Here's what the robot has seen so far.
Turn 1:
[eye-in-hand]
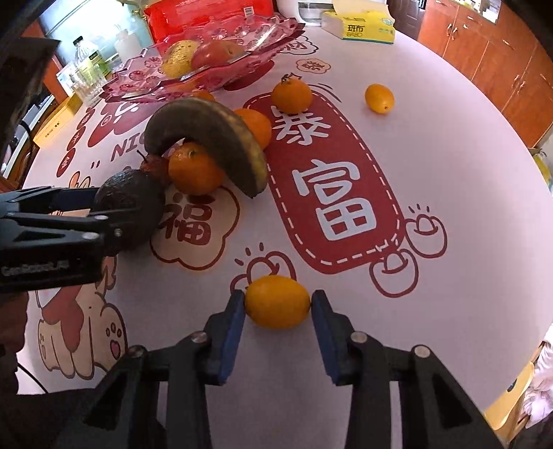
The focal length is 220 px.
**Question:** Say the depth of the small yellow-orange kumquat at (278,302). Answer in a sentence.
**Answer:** The camera is separated from the small yellow-orange kumquat at (278,302) by 4.1 inches.

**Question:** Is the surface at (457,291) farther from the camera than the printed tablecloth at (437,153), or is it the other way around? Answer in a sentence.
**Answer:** In terms of distance to the camera, between the surface at (457,291) and the printed tablecloth at (437,153) the larger belongs to the printed tablecloth at (437,153).

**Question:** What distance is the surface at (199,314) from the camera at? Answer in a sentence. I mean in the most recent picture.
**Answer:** The picture puts the surface at (199,314) at a depth of 5.2 inches.

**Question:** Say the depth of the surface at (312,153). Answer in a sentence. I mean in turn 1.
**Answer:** The distance from the camera to the surface at (312,153) is 7.1 inches.

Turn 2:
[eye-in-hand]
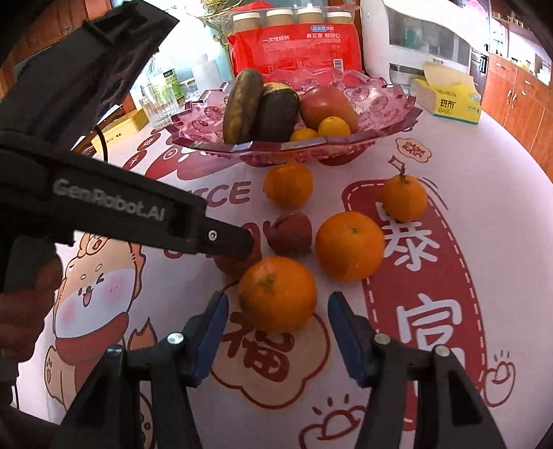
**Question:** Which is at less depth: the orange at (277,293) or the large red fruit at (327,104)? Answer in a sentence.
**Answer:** Of the orange at (277,293) and the large red fruit at (327,104), nearest the camera position is the orange.

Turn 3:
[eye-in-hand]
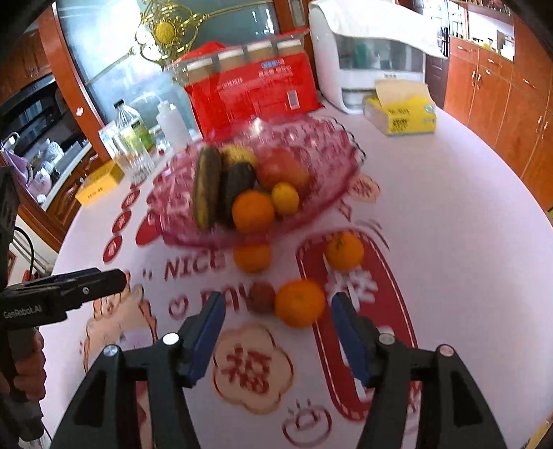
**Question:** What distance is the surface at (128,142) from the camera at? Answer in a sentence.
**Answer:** Relative to the camera, the surface at (128,142) sits at a depth of 18.3 inches.

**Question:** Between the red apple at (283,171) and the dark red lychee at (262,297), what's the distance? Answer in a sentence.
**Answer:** The red apple at (283,171) and the dark red lychee at (262,297) are 5.7 inches apart.

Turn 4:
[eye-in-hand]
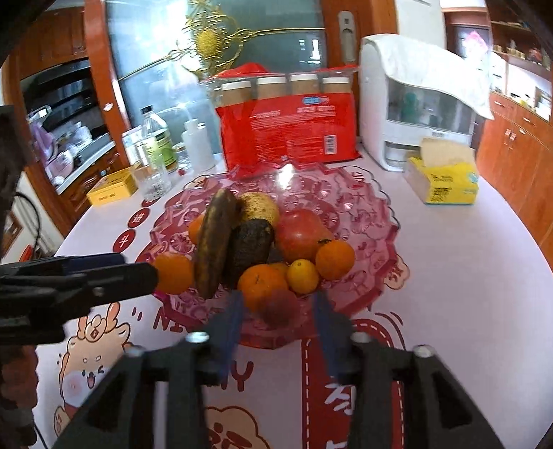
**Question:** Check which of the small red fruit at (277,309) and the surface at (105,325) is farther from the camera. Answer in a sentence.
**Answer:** When the small red fruit at (277,309) and the surface at (105,325) are compared by camera distance, the farther is the surface at (105,325).

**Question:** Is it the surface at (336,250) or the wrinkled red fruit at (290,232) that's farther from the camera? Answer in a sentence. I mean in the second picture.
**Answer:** Of the surface at (336,250) and the wrinkled red fruit at (290,232), the more remote from the camera is the wrinkled red fruit at (290,232).

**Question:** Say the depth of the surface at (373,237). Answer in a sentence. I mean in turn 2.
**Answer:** From the lens, the surface at (373,237) is about 4.8 inches away.

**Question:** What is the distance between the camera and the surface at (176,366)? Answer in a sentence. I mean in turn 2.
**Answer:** The picture puts the surface at (176,366) at a depth of 2.2 inches.

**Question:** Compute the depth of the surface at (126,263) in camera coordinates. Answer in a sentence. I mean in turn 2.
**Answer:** The distance from the camera to the surface at (126,263) is 7.0 inches.

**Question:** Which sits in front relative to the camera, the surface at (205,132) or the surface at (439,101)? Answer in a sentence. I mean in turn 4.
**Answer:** Comparing the surface at (205,132) with the surface at (439,101), the nearer to the camera is the surface at (439,101).

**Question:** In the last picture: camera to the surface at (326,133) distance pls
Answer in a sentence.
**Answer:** The surface at (326,133) is at a depth of 16.0 inches.

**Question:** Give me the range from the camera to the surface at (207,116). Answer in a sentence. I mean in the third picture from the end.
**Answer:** The surface at (207,116) is at a depth of 10.0 inches.

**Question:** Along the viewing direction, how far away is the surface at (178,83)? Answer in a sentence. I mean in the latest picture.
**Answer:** The range from the camera to the surface at (178,83) is 18.6 inches.

